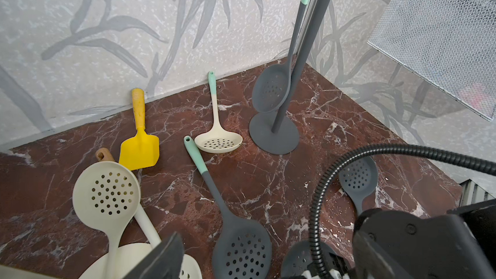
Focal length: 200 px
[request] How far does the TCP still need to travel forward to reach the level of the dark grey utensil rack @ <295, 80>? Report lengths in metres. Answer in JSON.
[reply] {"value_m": 0.341}
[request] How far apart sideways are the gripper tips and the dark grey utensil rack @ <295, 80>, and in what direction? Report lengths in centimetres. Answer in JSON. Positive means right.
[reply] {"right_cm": 5.5}
